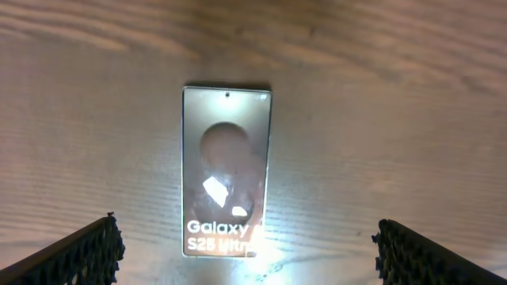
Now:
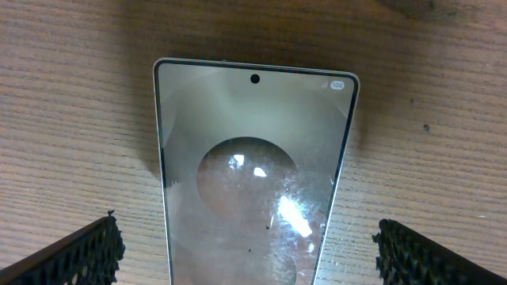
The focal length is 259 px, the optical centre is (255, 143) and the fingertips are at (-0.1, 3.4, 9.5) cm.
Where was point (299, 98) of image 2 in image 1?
[246, 104]
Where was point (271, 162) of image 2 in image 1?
[236, 133]
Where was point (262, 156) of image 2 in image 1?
[231, 130]
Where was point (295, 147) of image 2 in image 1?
[246, 127]
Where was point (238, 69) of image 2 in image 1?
[220, 90]
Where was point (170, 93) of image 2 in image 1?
[189, 102]
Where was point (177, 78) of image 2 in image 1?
[192, 96]
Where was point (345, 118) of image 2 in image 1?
[268, 115]
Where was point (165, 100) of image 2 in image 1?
[186, 106]
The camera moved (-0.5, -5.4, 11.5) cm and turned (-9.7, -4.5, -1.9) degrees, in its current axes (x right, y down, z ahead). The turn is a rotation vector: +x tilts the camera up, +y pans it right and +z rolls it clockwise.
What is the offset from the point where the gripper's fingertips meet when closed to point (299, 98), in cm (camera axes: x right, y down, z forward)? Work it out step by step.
Match in image 1: (246, 104)
Lens distortion: small
Corrected for the turn = (246, 104) rotated by (9.7, 4.5, 1.9) degrees = (269, 58)
Disparity in y = 58 - 98 = -40 px
Pixels from centre = 58 - 143 = -85 px
Depth = (focal length * move down - pixels from centre * move ahead) / disparity = (259 * (-5.4) - (-85) * 11.5) / (-40) = (-1398.6 - (-977.5)) / (-40) = -421.1 / (-40) = 10.5 cm
Right of the camera = (x - centre x) * depth / focal length = (299 - 255) * 10.5 / 259 = 1.8 cm
Down from the camera = (y - centre y) * depth / focal length = (98 - 143) * 10.5 / 259 = -1.8 cm
From the fingertips = (right, down, depth) - fingertips = (1.8, -1.8, 10.5) - (-0.1, 3.4, 9.5) = (1.9, -5.2, 1.0) cm
Would closing now pinch that exact spot? no
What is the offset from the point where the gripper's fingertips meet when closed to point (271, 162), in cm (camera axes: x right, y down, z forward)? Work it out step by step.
Match in image 1: (236, 133)
Lens distortion: small
Corrected for the turn = (236, 133) rotated by (9.7, 4.5, 1.9) degrees = (257, 88)
Disparity in y = 88 - 162 = -74 px
Pixels from centre = 88 - 143 = -55 px
Depth = (focal length * move down - pixels from centre * move ahead) / disparity = (259 * (-5.4) - (-55) * 11.5) / (-74) = (-1398.6 - (-632.5)) / (-74) = -766.1 / (-74) = 10.4 cm
Right of the camera = (x - centre x) * depth / focal length = (271 - 255) * 10.4 / 259 = 0.6 cm
Down from the camera = (y - centre y) * depth / focal length = (162 - 143) * 10.4 / 259 = 0.8 cm
From the fingertips = (right, down, depth) - fingertips = (0.6, 0.8, 10.4) - (-0.1, 3.4, 9.5) = (0.7, -2.6, 0.9) cm
Would closing now pinch that exact spot? no
